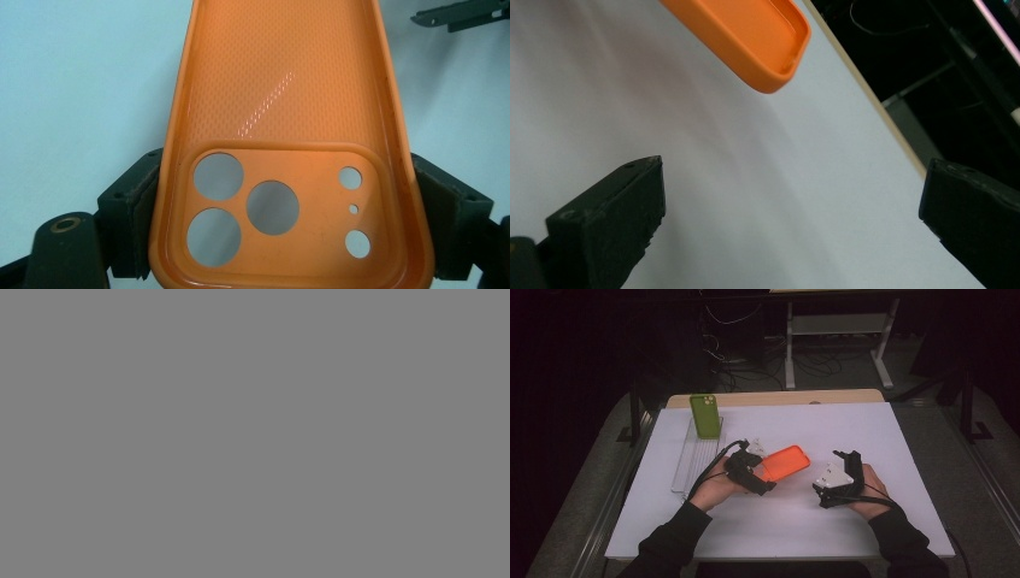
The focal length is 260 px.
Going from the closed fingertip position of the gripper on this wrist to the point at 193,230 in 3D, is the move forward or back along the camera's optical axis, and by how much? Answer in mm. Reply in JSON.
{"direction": "forward", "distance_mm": 41}

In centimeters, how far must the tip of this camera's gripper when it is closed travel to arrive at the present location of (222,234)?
6.7

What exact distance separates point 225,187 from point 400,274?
11.0cm

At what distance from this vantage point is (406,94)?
0.183 metres

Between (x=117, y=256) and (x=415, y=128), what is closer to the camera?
(x=117, y=256)

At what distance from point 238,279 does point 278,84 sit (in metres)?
0.063

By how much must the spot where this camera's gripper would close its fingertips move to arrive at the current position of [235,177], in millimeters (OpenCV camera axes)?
(-22, 13, 52)

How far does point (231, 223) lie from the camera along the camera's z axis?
15.6cm

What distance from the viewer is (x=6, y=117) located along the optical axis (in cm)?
18.2

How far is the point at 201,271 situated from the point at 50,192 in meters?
0.148

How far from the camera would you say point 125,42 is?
0.202 metres

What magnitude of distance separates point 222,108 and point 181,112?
0.043 feet

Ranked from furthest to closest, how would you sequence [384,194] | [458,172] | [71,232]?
[458,172] > [384,194] > [71,232]

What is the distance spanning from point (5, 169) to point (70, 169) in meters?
0.043

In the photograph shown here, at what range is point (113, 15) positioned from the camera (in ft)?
0.691

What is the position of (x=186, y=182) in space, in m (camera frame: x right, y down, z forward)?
(-0.022, 0.012, 0.082)

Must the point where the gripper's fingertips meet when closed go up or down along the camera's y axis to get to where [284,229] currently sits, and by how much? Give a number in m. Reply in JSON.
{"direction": "down", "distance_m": 0.042}

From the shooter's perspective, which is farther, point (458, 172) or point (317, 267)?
point (458, 172)

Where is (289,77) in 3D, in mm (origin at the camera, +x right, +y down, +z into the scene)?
(12, -24, 94)

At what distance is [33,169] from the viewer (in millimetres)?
169

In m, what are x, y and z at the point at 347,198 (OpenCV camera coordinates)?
(0.027, 0.016, 0.078)

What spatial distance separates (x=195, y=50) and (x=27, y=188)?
153 mm

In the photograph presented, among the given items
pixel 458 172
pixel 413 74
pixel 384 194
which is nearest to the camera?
pixel 384 194

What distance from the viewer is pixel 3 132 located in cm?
17.8

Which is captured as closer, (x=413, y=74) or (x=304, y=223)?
(x=304, y=223)

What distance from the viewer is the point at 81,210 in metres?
0.160

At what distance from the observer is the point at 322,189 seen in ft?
0.257
